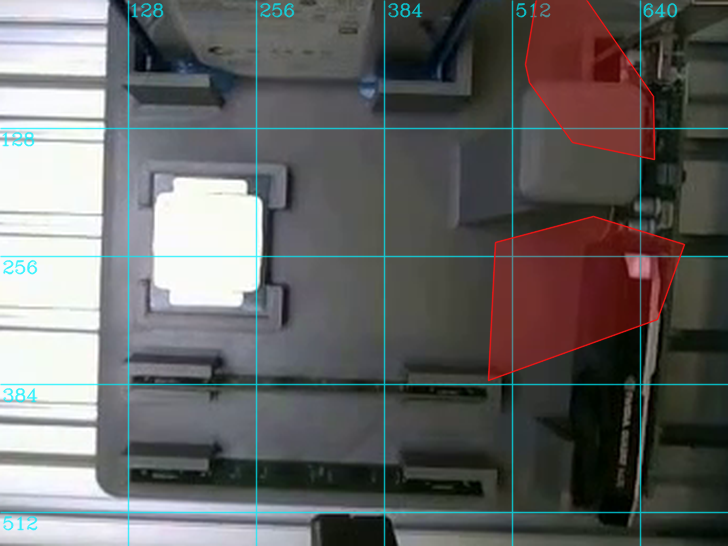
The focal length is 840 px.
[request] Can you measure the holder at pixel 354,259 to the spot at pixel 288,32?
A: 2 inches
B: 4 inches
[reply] B: 4 inches
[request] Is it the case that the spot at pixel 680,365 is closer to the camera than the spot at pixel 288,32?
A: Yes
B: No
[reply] B: No
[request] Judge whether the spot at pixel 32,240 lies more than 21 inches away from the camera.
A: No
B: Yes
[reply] A: No
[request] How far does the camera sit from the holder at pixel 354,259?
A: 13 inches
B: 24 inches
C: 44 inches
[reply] A: 13 inches
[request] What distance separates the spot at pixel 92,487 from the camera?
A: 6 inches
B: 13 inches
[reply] B: 13 inches
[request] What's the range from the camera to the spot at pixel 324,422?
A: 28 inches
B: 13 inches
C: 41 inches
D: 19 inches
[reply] B: 13 inches
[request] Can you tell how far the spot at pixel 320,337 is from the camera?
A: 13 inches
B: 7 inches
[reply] A: 13 inches
